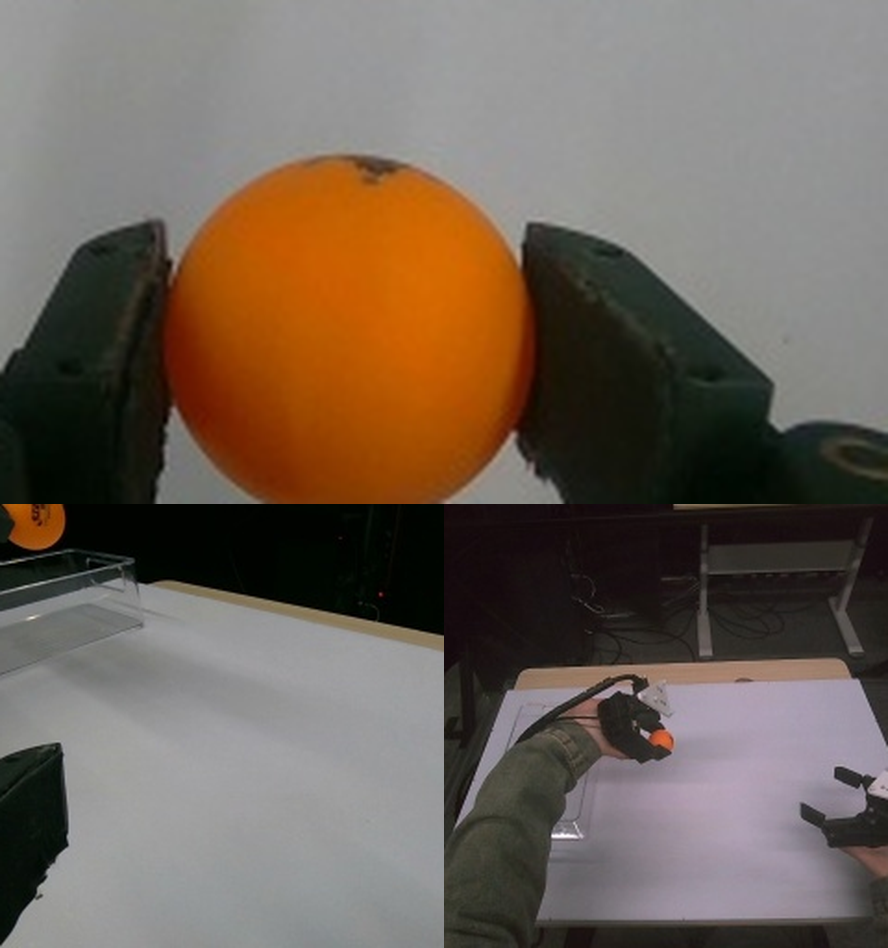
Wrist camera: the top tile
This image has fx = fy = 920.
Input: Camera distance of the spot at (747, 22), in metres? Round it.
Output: 0.27
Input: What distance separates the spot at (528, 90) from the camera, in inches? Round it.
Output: 11
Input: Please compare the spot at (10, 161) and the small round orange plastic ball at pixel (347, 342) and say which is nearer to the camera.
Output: small round orange plastic ball at pixel (347, 342)
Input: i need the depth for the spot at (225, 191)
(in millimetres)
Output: 264
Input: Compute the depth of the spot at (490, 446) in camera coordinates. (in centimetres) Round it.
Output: 9
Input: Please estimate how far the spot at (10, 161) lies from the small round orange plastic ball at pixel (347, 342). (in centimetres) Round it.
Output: 23
